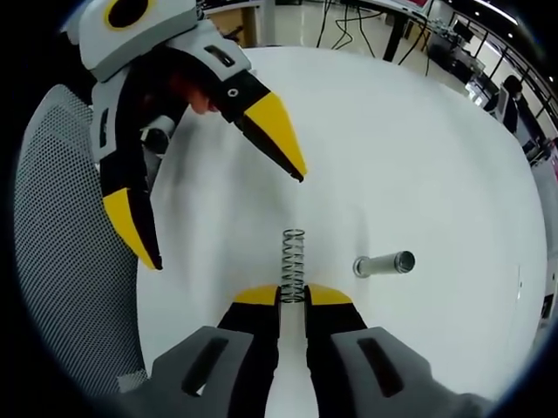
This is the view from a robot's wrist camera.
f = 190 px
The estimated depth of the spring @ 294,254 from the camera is 13 centimetres.
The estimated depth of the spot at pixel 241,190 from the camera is 15 centimetres.
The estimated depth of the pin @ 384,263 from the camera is 9 centimetres.
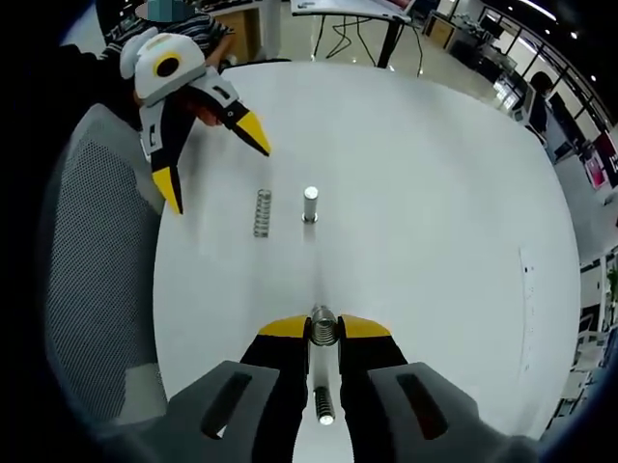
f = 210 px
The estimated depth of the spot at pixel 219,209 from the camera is 22 centimetres.
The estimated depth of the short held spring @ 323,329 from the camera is 11 centimetres.
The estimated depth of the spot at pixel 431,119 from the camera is 31 centimetres.
